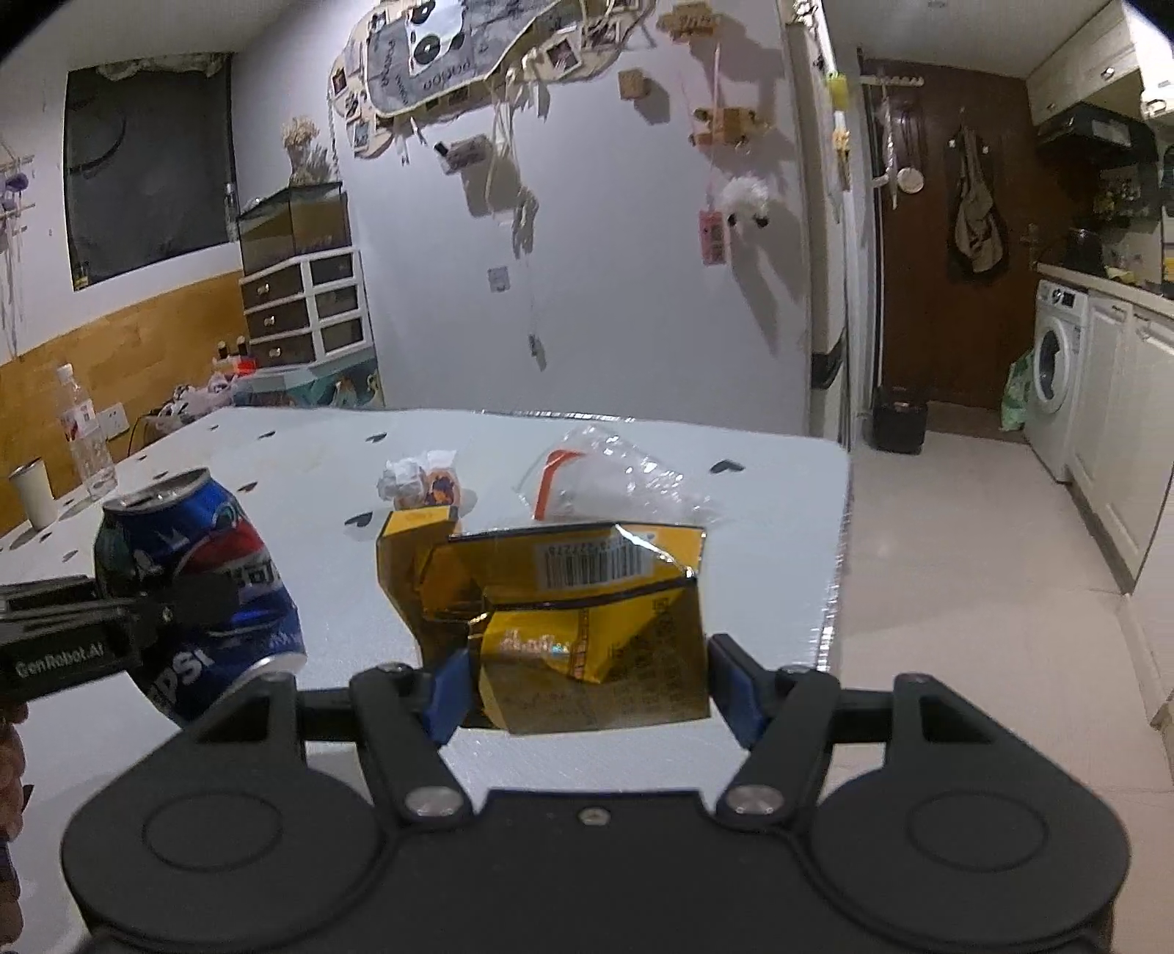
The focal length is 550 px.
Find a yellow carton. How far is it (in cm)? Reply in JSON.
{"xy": [577, 624], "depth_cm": 12.1}
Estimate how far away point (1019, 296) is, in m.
2.08
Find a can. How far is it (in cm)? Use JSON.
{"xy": [181, 525], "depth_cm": 16.1}
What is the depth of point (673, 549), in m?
0.12
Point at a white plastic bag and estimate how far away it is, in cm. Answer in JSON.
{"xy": [593, 475], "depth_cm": 36.3}
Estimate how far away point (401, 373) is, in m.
1.41
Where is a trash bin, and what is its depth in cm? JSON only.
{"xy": [899, 409], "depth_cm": 210.2}
